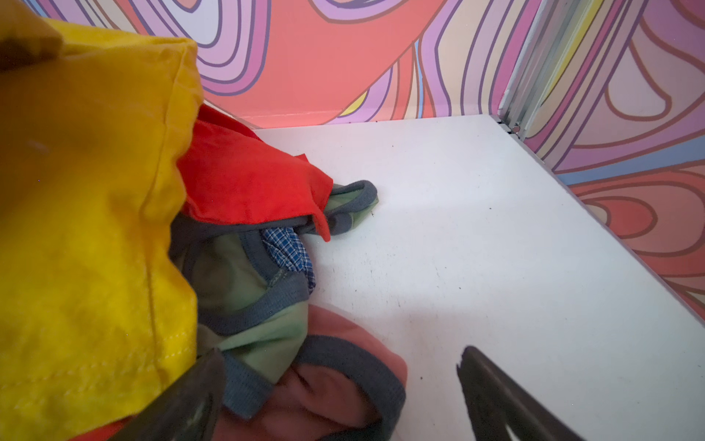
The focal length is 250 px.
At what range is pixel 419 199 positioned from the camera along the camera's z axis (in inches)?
10.07

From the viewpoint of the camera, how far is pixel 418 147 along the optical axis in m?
0.32

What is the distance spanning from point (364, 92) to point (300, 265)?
30.2 centimetres

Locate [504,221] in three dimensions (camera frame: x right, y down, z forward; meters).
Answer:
(0.156, 0.002, 0.231)

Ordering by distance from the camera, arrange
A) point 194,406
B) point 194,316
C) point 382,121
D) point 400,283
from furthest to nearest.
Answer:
point 382,121, point 400,283, point 194,316, point 194,406

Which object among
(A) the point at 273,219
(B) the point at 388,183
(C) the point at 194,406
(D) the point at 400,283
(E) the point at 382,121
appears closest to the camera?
(C) the point at 194,406

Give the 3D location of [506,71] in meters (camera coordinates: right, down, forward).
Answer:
(0.252, -0.208, 0.368)

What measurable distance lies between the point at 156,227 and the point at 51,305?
38 millimetres

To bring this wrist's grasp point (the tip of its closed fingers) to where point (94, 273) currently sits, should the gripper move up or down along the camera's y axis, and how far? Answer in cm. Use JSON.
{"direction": "up", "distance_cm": 3.2}

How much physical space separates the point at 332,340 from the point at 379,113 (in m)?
0.35

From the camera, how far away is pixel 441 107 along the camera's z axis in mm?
401

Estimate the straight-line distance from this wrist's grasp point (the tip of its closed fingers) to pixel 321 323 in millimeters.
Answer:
66

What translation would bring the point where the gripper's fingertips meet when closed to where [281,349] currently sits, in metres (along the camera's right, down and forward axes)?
(-0.029, 0.013, 0.036)

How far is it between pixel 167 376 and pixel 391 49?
1.319 feet

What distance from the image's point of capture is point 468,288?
18.8 centimetres

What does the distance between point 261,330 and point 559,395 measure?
0.566 ft

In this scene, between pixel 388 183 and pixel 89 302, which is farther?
pixel 388 183

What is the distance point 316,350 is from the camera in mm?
138

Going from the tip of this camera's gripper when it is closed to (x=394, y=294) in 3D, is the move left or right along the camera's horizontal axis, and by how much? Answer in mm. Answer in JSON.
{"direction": "right", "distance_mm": 43}

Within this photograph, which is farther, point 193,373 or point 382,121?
point 382,121

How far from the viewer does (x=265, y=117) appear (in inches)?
15.64

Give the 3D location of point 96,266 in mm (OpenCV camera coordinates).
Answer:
(-88, 16, 89)

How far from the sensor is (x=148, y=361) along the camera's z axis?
95 millimetres

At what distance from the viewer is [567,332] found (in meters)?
0.16

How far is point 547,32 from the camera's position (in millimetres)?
323

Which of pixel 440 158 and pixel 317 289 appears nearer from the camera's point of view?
pixel 317 289

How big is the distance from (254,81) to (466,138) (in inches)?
12.28
